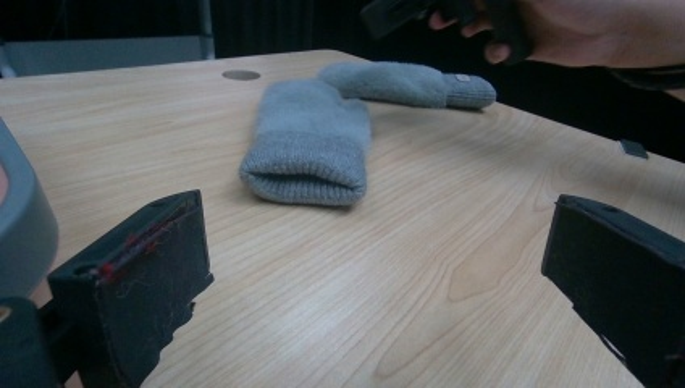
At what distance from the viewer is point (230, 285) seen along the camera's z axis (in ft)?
0.56

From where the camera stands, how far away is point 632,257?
6.6 cm

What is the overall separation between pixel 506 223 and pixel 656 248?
0.19 metres

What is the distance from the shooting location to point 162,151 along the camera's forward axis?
0.28m

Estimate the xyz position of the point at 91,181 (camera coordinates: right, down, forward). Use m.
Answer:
(-0.167, -0.008, 0.232)

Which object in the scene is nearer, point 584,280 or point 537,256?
point 584,280

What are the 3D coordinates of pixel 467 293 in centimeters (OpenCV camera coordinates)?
(6.6, 5.2, 18.5)

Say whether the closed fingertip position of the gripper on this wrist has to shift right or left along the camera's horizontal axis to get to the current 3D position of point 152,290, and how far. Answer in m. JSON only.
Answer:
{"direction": "left", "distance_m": 0.046}

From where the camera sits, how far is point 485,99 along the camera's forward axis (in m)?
0.43

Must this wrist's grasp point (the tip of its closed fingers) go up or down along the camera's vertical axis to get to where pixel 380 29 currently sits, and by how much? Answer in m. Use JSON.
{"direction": "up", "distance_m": 0.134}

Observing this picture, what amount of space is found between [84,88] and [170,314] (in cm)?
41.2

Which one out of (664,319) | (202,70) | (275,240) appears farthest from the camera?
(202,70)

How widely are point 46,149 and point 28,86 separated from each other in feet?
0.55

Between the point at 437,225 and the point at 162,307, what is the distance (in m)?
0.19

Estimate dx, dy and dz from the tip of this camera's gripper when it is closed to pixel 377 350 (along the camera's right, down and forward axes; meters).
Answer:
(0.005, 0.060, 0.038)

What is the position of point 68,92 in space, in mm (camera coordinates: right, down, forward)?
(-283, -105, 359)

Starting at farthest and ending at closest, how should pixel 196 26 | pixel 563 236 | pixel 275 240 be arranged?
pixel 196 26, pixel 275 240, pixel 563 236

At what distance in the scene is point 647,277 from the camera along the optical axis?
0.06m

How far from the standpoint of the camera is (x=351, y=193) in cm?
22.5

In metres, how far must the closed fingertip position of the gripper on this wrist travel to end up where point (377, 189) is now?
0.15

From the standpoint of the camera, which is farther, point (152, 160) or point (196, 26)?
point (196, 26)

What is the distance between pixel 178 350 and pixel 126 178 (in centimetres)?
14.7

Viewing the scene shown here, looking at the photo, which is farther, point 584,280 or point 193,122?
point 193,122

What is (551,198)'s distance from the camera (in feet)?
0.92

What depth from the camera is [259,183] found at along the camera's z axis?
0.740 ft

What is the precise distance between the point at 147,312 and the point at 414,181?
0.774 ft

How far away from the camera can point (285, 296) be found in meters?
0.17
